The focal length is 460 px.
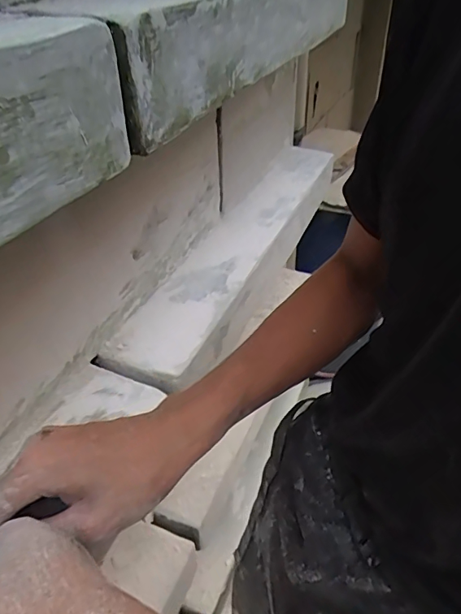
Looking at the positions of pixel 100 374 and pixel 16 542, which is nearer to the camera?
pixel 16 542

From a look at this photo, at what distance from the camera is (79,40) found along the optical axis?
0.223 m

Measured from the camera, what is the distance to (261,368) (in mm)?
351

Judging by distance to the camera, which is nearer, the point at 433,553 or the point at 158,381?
the point at 433,553

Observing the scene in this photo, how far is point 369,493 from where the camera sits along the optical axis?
33.2cm

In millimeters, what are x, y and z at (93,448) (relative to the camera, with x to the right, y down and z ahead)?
(-81, 85, 280)

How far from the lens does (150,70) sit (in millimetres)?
278

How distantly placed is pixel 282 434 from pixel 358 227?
217mm

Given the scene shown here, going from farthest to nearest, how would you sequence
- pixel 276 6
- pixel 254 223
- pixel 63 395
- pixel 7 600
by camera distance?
pixel 254 223, pixel 276 6, pixel 63 395, pixel 7 600

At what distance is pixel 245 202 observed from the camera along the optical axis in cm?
71.9

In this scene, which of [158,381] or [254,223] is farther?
[254,223]

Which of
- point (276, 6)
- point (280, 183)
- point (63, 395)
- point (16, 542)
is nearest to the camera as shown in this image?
point (16, 542)

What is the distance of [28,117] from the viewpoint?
20.4 centimetres

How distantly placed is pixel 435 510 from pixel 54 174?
282mm

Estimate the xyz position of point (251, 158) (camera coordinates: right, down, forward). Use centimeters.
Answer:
(3.4, -23.8, 73.3)

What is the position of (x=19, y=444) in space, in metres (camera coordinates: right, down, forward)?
(-0.166, 0.108, 0.371)

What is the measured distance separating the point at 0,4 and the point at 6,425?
0.290 m

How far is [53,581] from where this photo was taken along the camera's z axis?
0.725 ft

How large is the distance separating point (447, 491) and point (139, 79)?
30.0cm

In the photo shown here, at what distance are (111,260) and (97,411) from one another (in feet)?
0.444

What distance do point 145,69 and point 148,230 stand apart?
0.218m

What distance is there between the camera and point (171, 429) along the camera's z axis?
30.1 centimetres

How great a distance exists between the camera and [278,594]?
405 millimetres
